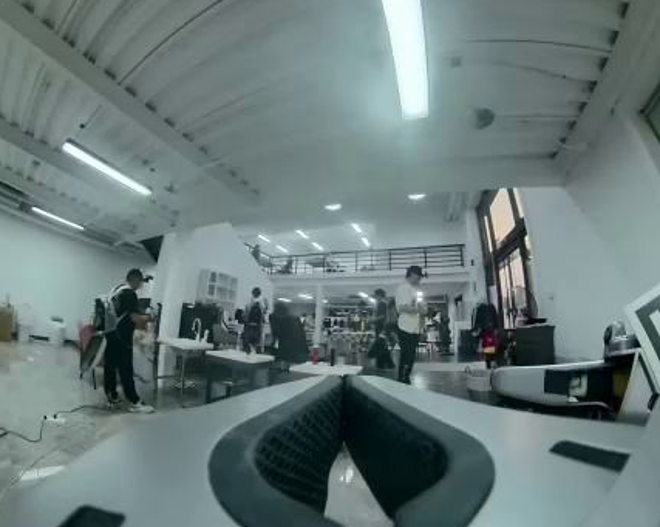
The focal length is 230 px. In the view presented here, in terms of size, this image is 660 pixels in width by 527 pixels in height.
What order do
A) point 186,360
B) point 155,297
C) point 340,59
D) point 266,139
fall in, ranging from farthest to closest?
point 155,297
point 186,360
point 266,139
point 340,59

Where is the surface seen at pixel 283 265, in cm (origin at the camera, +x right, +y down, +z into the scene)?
(-99.9, 3.3, 502.7)

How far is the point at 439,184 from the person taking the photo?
8.761 feet

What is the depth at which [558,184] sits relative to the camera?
212.7 centimetres

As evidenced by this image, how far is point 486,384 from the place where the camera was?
2020 millimetres

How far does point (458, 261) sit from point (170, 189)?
533.6cm

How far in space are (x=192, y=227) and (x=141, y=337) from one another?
2.006 meters

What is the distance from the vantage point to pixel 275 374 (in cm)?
277.3

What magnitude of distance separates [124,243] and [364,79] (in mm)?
5691

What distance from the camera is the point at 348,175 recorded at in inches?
113.98

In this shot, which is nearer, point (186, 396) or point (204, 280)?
point (186, 396)

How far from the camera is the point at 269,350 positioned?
352.2 centimetres

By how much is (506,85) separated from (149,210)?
5102mm

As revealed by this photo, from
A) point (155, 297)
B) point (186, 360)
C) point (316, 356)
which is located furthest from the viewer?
point (155, 297)

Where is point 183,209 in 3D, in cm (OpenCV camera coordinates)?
(-247.8, -90.6, 359.5)

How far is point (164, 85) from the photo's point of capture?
1426 mm

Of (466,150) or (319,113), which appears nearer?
(319,113)

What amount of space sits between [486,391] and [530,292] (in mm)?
2385

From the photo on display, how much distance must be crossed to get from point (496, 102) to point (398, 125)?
0.998 m

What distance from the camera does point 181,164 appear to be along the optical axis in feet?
8.008

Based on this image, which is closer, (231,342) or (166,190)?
(166,190)

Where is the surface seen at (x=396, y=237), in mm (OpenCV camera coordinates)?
(1465, -584, 5045)

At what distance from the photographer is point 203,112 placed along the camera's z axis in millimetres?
1784
